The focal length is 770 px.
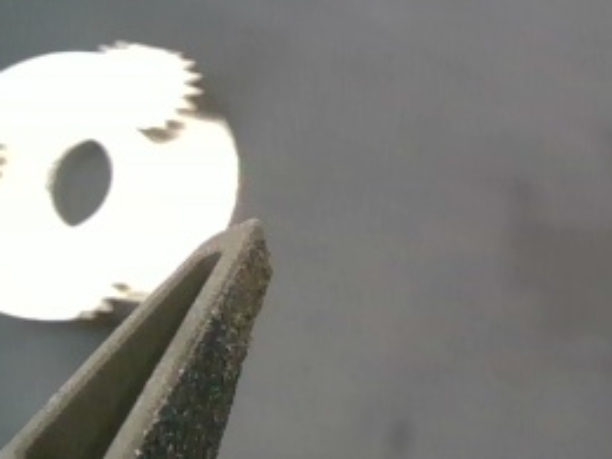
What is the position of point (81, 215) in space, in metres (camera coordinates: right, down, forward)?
(-0.106, -0.006, 0.416)

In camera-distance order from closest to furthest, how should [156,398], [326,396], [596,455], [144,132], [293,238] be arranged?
[156,398], [596,455], [326,396], [293,238], [144,132]

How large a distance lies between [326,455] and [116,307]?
12.5 centimetres

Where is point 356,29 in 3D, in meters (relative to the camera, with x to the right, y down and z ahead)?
(0.028, -0.105, 0.413)

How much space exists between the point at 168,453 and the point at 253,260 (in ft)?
0.13

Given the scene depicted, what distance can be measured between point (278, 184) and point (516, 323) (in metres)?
0.14

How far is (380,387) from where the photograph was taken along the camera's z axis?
0.36 m

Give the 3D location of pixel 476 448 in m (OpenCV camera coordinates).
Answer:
(0.077, 0.101, 0.339)

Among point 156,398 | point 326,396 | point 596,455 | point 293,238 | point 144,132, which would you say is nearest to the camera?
point 156,398

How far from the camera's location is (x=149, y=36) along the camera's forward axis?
1.438 ft

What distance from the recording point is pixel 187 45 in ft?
1.42

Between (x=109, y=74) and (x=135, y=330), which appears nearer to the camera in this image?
(x=135, y=330)

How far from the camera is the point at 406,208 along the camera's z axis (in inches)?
14.90

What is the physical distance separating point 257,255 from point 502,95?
287 millimetres

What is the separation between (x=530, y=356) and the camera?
1.128ft

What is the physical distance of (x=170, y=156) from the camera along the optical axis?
408 mm

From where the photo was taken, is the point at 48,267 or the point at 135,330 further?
the point at 48,267

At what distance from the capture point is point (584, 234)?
0.35 meters

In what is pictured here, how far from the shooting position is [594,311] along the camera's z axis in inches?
13.46

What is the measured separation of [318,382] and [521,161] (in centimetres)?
14.6

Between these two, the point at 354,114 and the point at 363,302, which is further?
the point at 354,114

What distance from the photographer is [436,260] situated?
367 millimetres

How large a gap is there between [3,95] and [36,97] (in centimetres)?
1.9
